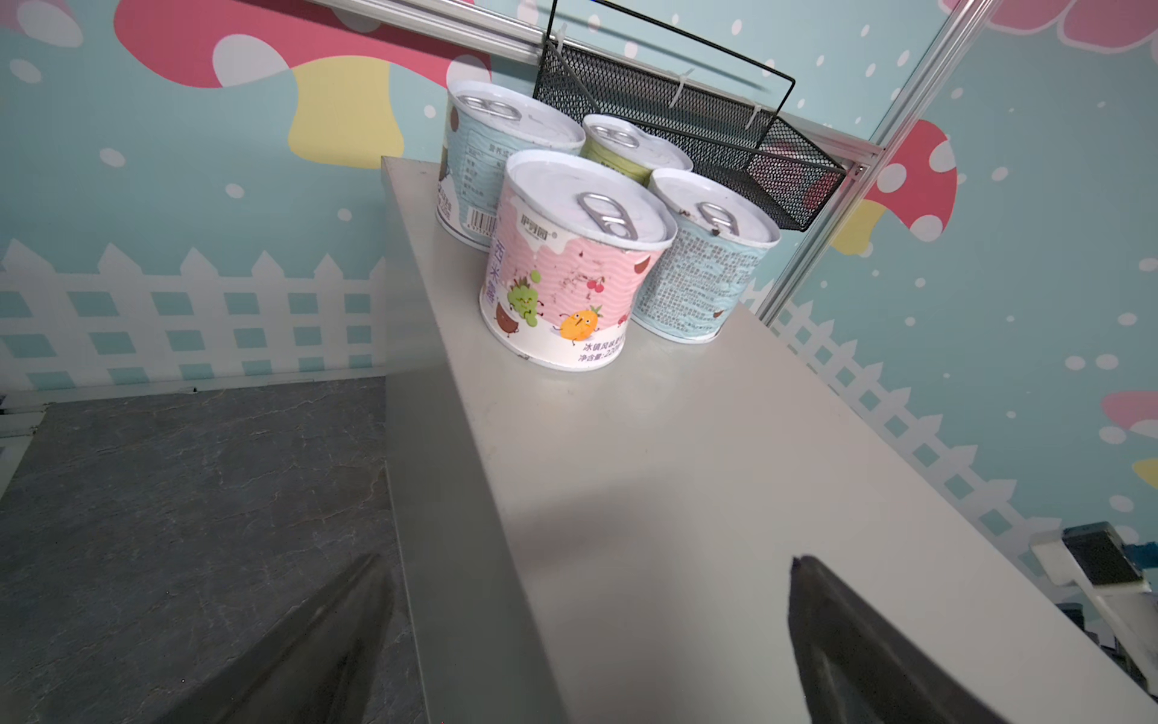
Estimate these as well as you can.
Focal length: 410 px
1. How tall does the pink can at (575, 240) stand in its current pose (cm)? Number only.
6.2
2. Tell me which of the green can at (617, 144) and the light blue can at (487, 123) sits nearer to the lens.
light blue can
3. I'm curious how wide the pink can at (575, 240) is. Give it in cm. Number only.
6.1
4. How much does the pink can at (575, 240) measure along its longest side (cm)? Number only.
9.4
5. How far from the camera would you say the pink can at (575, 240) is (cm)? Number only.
14.3
